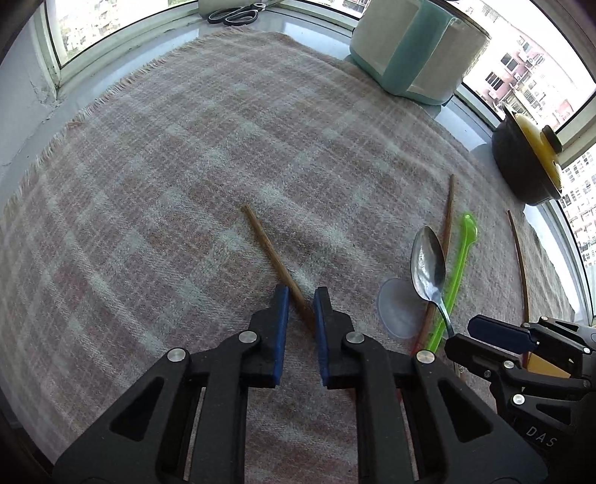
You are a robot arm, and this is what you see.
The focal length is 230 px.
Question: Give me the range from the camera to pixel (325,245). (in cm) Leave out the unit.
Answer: 14.1

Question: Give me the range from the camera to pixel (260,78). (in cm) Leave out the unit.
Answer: 18.5

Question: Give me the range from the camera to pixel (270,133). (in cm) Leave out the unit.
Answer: 16.2

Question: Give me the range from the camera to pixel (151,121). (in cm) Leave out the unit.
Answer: 14.7

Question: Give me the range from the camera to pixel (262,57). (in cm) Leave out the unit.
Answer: 20.1

